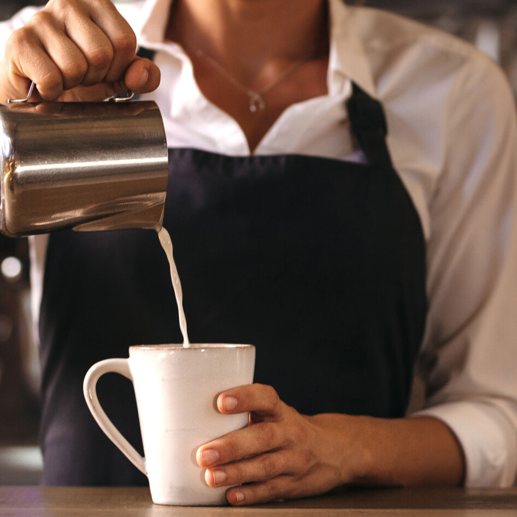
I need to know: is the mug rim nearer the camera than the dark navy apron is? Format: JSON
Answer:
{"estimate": true}
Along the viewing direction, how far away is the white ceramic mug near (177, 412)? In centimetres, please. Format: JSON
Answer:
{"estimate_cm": 76.1}
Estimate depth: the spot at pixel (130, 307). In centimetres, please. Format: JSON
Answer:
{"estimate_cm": 101.1}
